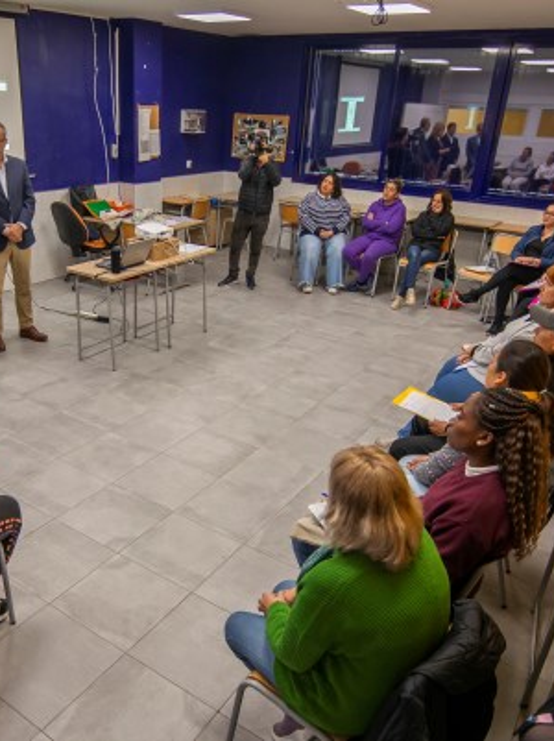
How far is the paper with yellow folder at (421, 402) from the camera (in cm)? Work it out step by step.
Edges: (398, 393), (453, 419)
Real size: about 30.4 cm
Size in pixels = sqrt((453 - 398)^2 + (419 - 393)^2) = 61 px
Focal length: about 630 px
Depth = focal length * real size / size in pixels = 630 * 30.4 / 61 = 314.0 cm
